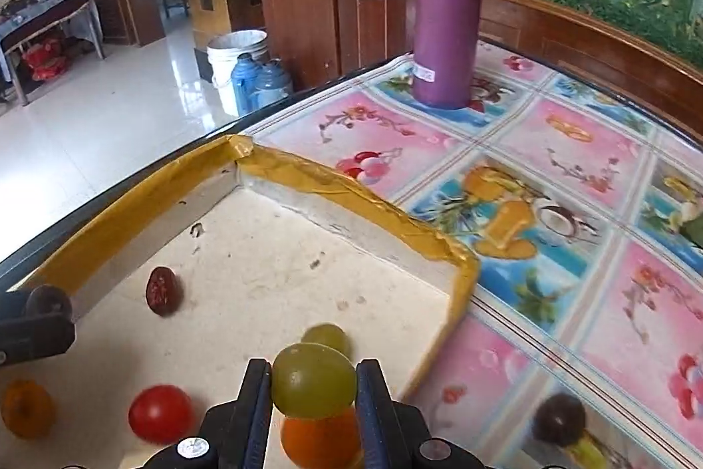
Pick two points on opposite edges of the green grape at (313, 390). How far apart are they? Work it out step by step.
True span ≈ 2.2 cm
Endpoints: (313, 343), (313, 418)
Apparent span = 418 − 343 = 75 px
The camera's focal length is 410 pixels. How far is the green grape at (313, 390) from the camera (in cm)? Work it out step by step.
Distance from the camera = focal length × true span ÷ apparent span = 410 × 2.2 ÷ 75 = 12.0 cm
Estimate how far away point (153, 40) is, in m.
3.099
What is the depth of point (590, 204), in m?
0.265
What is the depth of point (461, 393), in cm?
18.6
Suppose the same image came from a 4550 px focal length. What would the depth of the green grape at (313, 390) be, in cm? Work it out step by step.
Distance from the camera = focal length × true span ÷ apparent span = 4550 × 2.2 ÷ 75 = 133.5 cm
